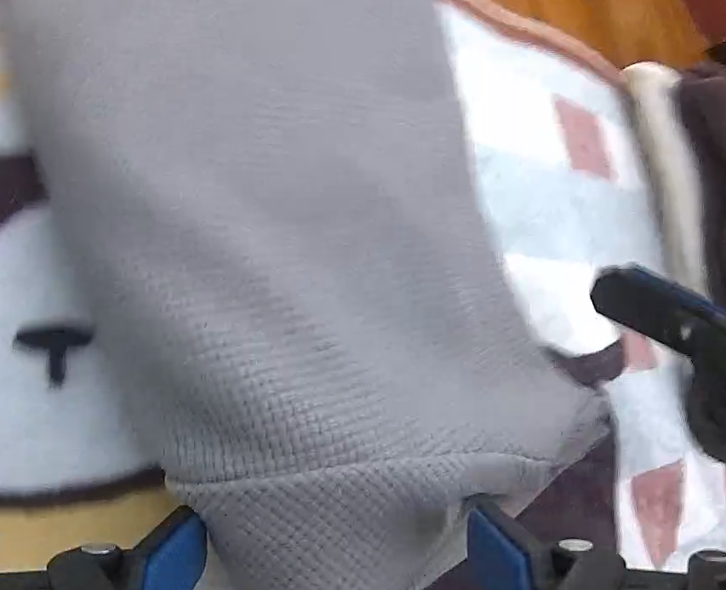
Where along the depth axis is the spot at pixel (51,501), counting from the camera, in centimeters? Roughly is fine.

16 centimeters

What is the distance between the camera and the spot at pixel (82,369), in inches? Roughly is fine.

7 inches

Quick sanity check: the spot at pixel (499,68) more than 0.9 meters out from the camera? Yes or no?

no

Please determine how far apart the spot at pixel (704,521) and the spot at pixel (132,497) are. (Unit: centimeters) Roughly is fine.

47 centimeters

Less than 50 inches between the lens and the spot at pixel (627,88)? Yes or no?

yes

